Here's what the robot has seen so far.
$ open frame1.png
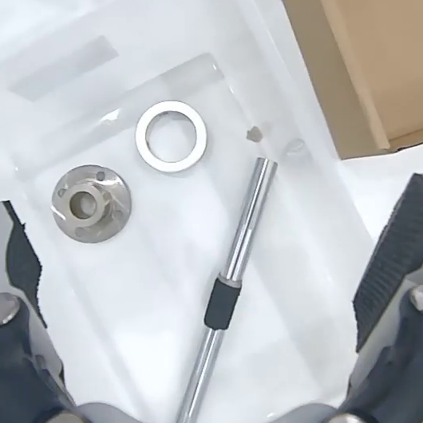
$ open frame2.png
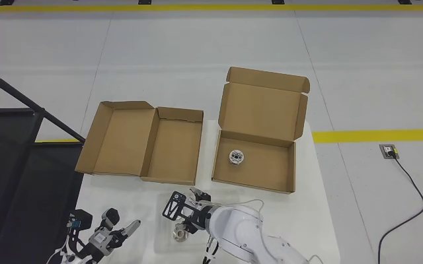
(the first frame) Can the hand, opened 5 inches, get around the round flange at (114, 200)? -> Yep
